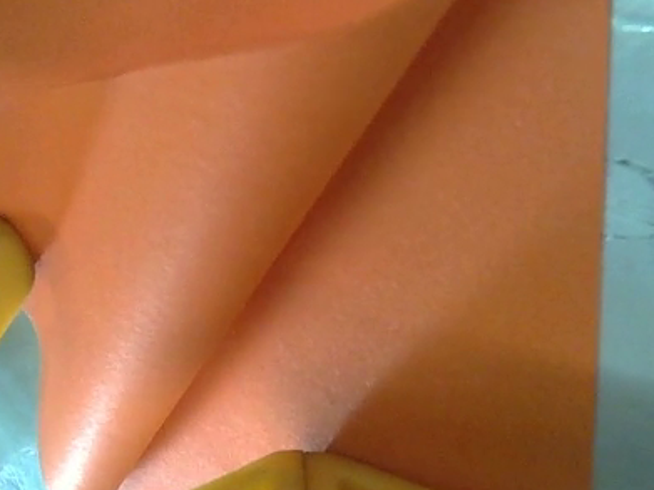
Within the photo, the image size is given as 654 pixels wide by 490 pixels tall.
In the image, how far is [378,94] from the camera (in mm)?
63

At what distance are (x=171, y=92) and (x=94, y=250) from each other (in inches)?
1.09

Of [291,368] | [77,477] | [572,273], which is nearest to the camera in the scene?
[572,273]

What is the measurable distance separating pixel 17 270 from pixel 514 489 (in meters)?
0.073

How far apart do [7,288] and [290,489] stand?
51 mm

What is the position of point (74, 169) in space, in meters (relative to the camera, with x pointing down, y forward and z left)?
(-0.010, 0.083, 0.033)

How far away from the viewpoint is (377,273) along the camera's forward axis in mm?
74

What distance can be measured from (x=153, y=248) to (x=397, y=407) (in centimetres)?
3.5

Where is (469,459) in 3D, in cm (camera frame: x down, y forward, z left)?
(2.5, 7.7, -1.6)

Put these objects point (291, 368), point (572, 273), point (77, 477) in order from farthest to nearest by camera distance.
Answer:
1. point (77, 477)
2. point (291, 368)
3. point (572, 273)

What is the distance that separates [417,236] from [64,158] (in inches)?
1.83

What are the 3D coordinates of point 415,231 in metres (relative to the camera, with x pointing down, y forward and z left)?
(-0.001, 0.069, -0.009)

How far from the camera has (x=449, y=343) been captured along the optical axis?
72mm

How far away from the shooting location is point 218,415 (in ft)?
0.328

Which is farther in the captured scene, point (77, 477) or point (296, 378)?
point (77, 477)

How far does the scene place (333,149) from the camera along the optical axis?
0.067 meters

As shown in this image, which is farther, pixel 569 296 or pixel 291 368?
pixel 291 368

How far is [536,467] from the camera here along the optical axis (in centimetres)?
7.2

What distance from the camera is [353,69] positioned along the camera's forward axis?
6.1 centimetres

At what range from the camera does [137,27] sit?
0.267ft

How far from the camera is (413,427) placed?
0.261 feet

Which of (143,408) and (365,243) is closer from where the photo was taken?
(365,243)

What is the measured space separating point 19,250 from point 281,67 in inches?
2.13
